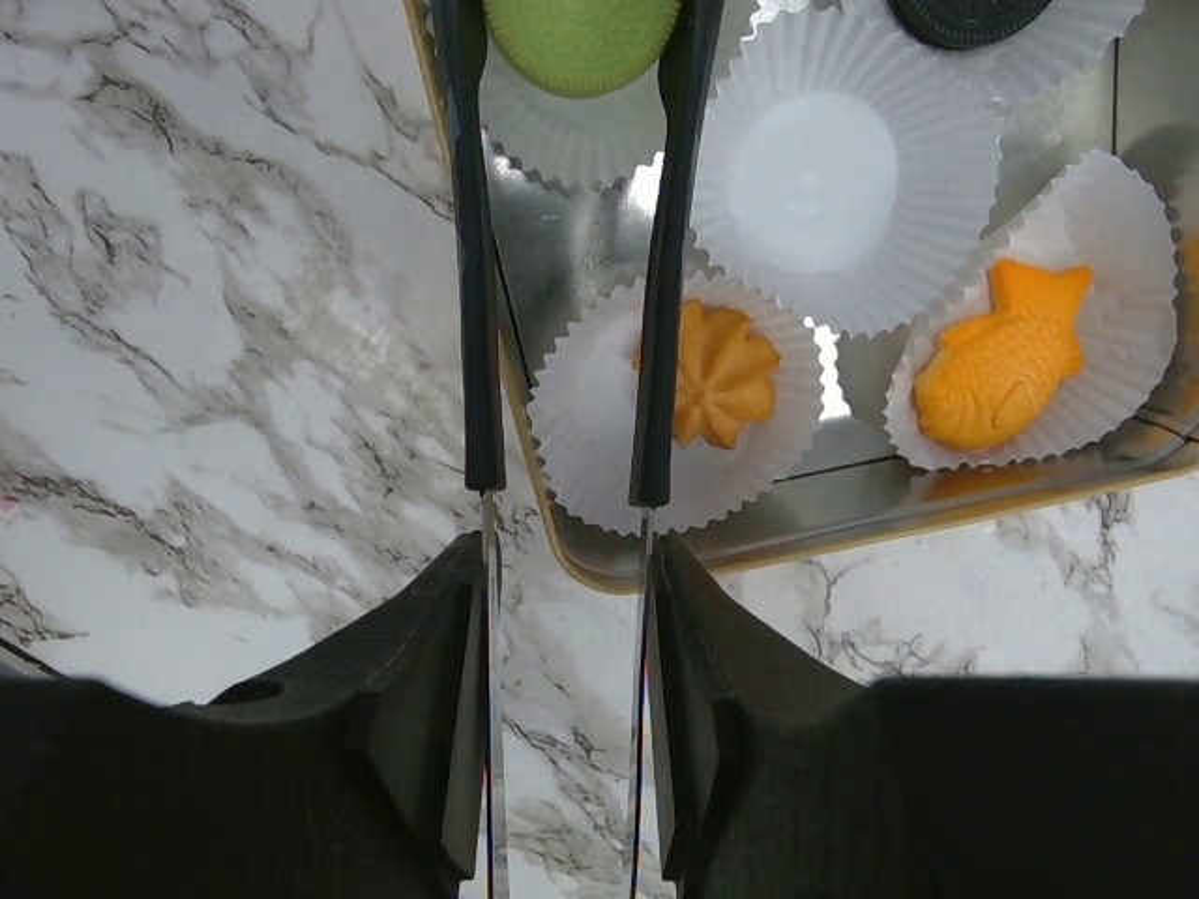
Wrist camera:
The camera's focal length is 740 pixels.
1. When the green cookie at (x=581, y=29) is moved over to the orange flower cookie at (x=710, y=369), does it end up farther from the camera or closer to it?
farther
2. Judging by the photo, is the green cookie at (x=581, y=29) more to the left or more to the right than the orange fish?
left
3. I need to know whether the orange fish is too wide for fingers that open to 5.6 centimetres. Is it?
no
4. To get to the green cookie at (x=581, y=29), does the gold tin at (x=600, y=564) need to travel up or down in the frame?
up
5. In the image, should the orange flower cookie at (x=710, y=369) move up or down to reach the green cookie at (x=581, y=29)?
up
